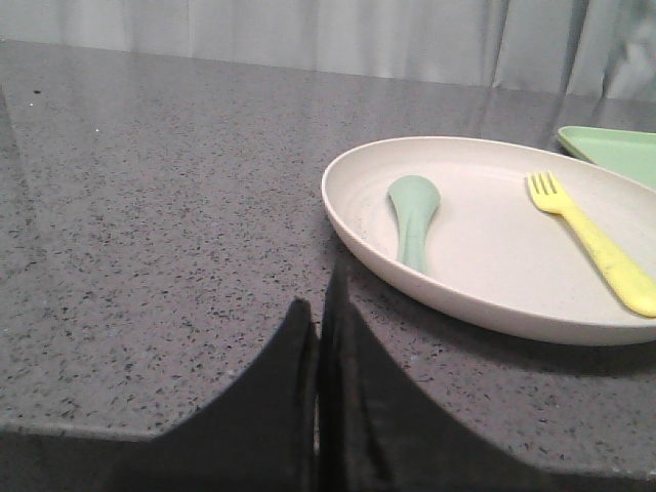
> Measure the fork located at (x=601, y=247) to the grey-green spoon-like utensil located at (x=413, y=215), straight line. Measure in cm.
10.7
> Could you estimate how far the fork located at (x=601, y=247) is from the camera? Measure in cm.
29.0
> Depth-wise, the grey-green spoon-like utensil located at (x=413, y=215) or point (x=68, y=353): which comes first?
point (x=68, y=353)
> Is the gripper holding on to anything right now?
No, the gripper doesn't appear to be holding anything.
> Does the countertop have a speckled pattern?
Yes, it is covered in small speckles.
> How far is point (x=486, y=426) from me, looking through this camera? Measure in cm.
18.7
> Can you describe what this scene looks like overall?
A speckled grey-brown countertop fills most of the view, with a shallow off-white dish on the right holding a grey-green spoon-like utensil and a yellow fork. Part of a light green object shows behind the dish, and there are pale panels along the back. The dark gripper reaches in from the bottom of the picture.
